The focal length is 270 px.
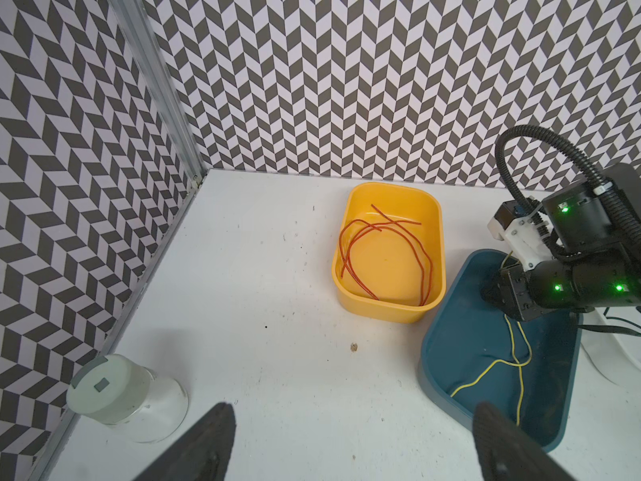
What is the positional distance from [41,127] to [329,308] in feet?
1.407

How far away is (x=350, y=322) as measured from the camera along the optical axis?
0.412 metres

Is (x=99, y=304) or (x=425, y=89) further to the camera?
(x=425, y=89)

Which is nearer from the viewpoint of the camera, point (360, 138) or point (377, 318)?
point (377, 318)

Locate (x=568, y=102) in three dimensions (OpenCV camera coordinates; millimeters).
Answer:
(483, -252, 499)

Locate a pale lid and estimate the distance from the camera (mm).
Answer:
[116, 387], 261 mm

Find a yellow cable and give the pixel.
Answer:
[517, 362]

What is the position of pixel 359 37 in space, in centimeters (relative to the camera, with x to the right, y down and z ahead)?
(7.2, -32.3, 48.3)

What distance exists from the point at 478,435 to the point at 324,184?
1.998ft

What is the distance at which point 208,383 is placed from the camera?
0.360 metres

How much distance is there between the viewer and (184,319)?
42.5 cm

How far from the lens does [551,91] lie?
490 millimetres

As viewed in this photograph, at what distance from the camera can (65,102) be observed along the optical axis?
0.407 meters

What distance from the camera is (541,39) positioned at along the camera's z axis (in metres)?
0.444

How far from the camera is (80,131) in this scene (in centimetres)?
42.9

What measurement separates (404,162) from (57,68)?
58.1cm

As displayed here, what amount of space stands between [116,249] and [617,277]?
66.5 centimetres

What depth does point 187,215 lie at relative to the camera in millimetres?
581

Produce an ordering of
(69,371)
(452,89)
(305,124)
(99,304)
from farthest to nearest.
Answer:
(305,124) > (452,89) > (99,304) > (69,371)
